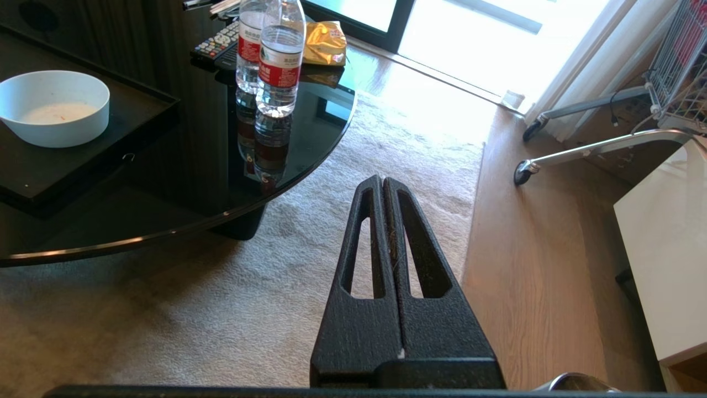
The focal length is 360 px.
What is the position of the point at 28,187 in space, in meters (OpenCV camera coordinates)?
(-0.349, -0.016, 0.385)

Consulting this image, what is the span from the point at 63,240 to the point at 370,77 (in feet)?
4.842

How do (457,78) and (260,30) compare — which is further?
(457,78)

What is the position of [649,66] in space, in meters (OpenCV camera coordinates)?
(1.109, -0.510, 1.330)

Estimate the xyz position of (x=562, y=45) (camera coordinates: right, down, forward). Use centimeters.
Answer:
(89.1, -67.0, 152.0)

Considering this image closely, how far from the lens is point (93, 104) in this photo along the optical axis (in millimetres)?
478

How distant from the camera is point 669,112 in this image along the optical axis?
1064 millimetres

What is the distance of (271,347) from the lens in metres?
0.756

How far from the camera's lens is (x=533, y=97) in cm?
167.4

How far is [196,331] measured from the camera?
2.429 feet

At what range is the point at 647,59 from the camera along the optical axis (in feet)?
4.412

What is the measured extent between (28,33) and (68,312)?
0.506 m

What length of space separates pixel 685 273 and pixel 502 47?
1.708m

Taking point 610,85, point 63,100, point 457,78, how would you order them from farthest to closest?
point 457,78 → point 610,85 → point 63,100

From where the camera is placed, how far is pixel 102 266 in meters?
0.784

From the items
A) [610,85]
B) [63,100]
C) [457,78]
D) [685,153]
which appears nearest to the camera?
[63,100]

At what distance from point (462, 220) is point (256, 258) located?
65.6 cm

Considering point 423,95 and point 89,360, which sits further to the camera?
point 423,95

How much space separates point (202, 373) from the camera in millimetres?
690

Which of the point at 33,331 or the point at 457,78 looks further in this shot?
the point at 457,78

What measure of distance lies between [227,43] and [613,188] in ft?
5.279

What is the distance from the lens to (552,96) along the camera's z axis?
5.098ft

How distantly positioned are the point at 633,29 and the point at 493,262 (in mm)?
1024
